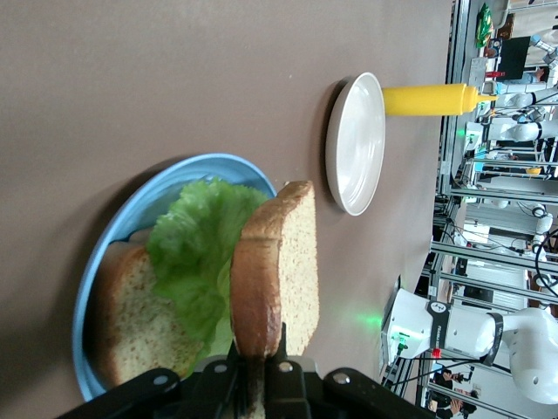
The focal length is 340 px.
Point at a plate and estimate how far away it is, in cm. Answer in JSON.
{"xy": [355, 140], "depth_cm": 50.2}
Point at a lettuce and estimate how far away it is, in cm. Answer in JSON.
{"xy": [193, 240], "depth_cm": 22.6}
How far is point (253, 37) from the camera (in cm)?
29.8
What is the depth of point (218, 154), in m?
0.251
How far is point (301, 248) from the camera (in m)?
0.181
